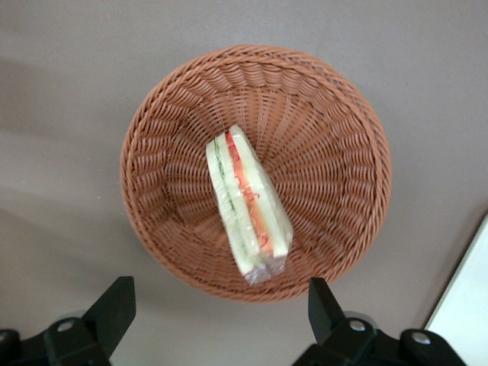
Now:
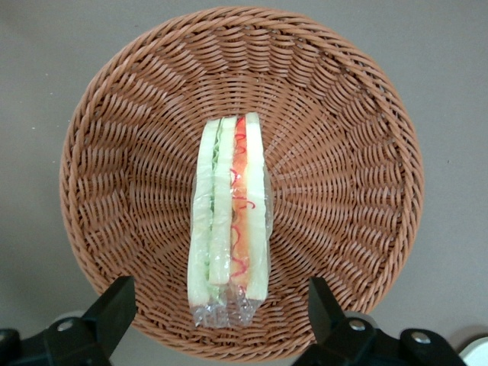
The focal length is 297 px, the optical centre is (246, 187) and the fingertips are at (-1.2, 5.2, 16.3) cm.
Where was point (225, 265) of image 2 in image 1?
[252, 243]
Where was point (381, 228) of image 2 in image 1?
[364, 197]
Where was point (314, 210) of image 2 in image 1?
[313, 188]
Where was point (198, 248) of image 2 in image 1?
[234, 238]
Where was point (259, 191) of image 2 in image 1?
[258, 183]
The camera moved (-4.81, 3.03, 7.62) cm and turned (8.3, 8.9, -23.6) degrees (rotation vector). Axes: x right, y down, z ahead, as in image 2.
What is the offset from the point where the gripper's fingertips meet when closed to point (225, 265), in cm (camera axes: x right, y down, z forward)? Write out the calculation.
Match in image 1: (252, 243)
Lens distortion: small
Corrected for the turn = (252, 243) rotated by (-8.3, -8.9, 23.6) degrees = (173, 277)
Parallax in x = 173 - 225 = -52 px
Pixels from centre = 173 - 246 = -73 px
Depth = (focal length * move right - pixels from centre * move ahead) / parallax = (297 * (-4.81) - (-73) * 7.62) / (-52) = (-1428.57 - (-556.26)) / (-52) = -872.31 / (-52) = 16.8 cm
Right of the camera = (x - centre x) * depth / focal length = (225 - 246) * 16.8 / 297 = -1.2 cm
Down from the camera = (y - centre y) * depth / focal length = (265 - 187) * 16.8 / 297 = 4.4 cm
From the fingertips = (right, down, depth) - fingertips = (-1.2, 4.4, 16.8) - (-1.2, 5.2, 16.3) = (0.0, -0.8, 0.5) cm
Would the fingertips close on that exact spot? maybe
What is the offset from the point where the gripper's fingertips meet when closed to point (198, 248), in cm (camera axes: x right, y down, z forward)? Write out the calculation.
Match in image 1: (234, 238)
Lens distortion: small
Corrected for the turn = (234, 238) rotated by (-8.3, -8.9, 23.6) degrees = (157, 265)
Parallax in x = 157 - 198 = -41 px
Pixels from centre = 157 - 246 = -89 px
Depth = (focal length * move right - pixels from centre * move ahead) / parallax = (297 * (-4.81) - (-89) * 7.62) / (-41) = (-1428.57 - (-678.18)) / (-41) = -750.39 / (-41) = 18.3 cm
Right of the camera = (x - centre x) * depth / focal length = (198 - 246) * 18.3 / 297 = -3.0 cm
Down from the camera = (y - centre y) * depth / focal length = (248 - 187) * 18.3 / 297 = 3.8 cm
From the fingertips = (right, down, depth) - fingertips = (-3.0, 3.8, 18.3) - (-1.2, 5.2, 16.3) = (-1.8, -1.4, 2.0) cm
Would the fingertips close on that exact spot? no
